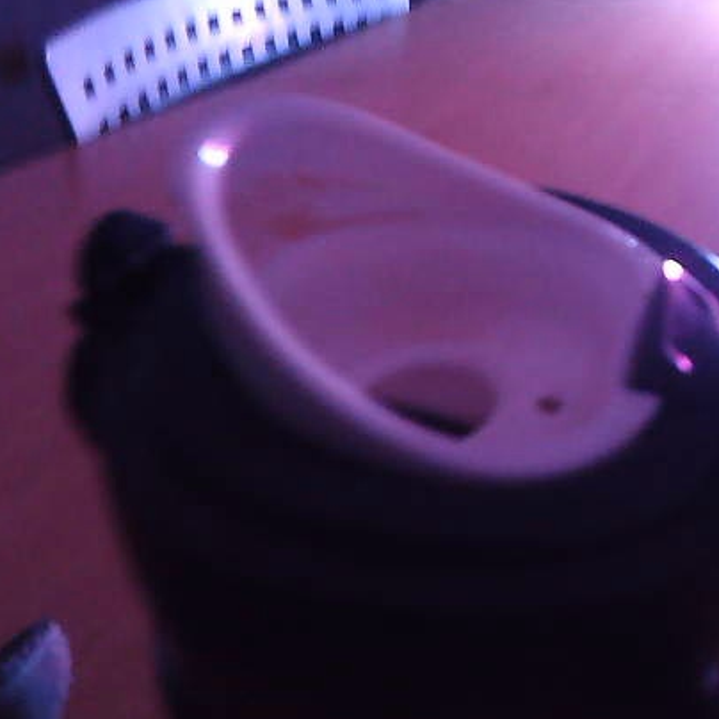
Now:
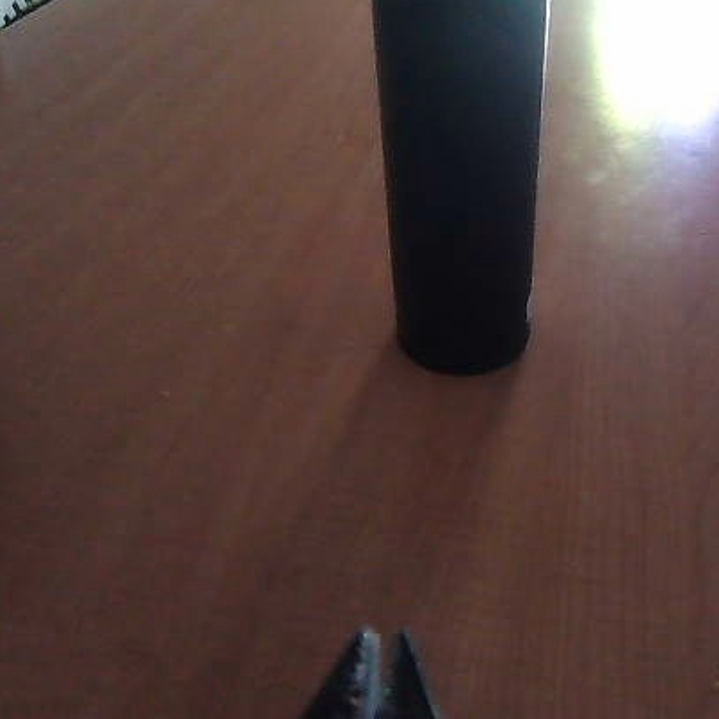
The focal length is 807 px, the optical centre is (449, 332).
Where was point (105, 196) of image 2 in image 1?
[24, 452]
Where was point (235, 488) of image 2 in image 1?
out of view
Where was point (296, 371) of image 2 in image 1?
out of view
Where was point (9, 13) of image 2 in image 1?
[108, 120]
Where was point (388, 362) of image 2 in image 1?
out of view
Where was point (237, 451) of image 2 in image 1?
out of view
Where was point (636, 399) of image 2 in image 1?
out of view
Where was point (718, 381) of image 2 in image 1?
out of view
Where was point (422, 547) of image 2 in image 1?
out of view
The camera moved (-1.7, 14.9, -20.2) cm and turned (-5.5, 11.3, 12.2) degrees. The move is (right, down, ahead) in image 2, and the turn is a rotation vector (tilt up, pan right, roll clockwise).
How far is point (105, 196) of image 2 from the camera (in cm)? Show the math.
Match in image 1: (24, 452)
Lens distortion: small
Without the rotation = (24, 452) rotated by (5.5, -11.3, -12.2) degrees = (-162, 500)
Parallax in y = 500 - 196 = 304 px
Pixels from centre = 500 - 332 = 168 px
Depth = (focal length * move down - pixels from centre * move ahead) / parallax = (807 * 14.9 - 168 * (-20.2)) / 304 = (12024.3 - (-3393.6)) / 304 = 15417.9 / 304 = 50.7 cm
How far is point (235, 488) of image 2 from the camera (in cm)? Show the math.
Match in image 1: out of view, so can't triangulate
Estimated depth: about 32.9 cm
